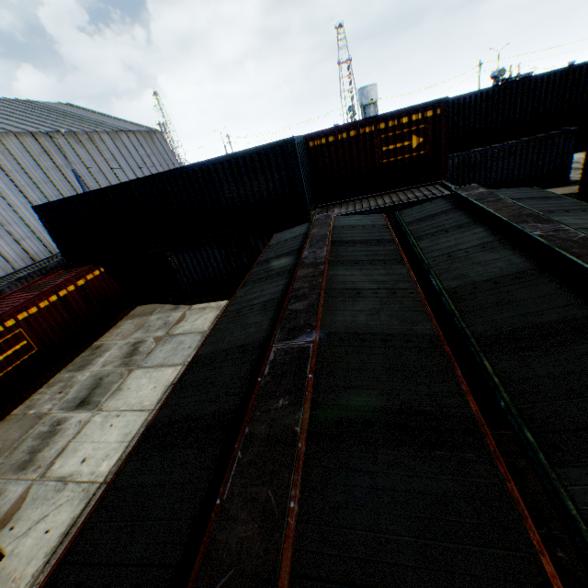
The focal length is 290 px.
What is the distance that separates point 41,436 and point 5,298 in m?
7.21

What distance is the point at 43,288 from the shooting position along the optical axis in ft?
41.0

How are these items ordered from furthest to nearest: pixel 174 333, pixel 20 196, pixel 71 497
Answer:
pixel 20 196 > pixel 174 333 > pixel 71 497

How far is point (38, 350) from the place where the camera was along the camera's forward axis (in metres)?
11.1

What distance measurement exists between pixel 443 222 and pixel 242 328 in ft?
15.8

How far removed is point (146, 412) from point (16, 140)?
26843 mm

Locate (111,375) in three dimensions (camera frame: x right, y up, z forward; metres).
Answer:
(-6.64, -2.96, 10.71)

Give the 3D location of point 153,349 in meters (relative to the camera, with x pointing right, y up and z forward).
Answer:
(-5.54, -2.20, 11.62)

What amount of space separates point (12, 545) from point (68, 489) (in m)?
1.15

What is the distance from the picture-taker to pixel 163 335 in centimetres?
1244

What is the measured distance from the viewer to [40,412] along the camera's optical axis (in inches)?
382

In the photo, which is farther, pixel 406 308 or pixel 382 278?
pixel 382 278

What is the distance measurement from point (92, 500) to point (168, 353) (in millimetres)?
5188

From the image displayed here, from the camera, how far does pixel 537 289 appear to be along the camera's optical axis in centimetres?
349

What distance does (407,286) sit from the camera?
447 cm

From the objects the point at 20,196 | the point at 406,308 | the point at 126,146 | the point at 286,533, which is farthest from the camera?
the point at 126,146

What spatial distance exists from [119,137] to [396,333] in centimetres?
4011

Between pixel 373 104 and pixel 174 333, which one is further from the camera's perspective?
pixel 373 104

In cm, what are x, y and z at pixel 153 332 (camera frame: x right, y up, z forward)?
(-617, -168, 1295)

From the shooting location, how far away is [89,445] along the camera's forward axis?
796 cm

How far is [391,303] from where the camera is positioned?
4.07 meters

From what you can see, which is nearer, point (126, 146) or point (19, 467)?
point (19, 467)

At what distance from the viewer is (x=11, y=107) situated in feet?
98.0
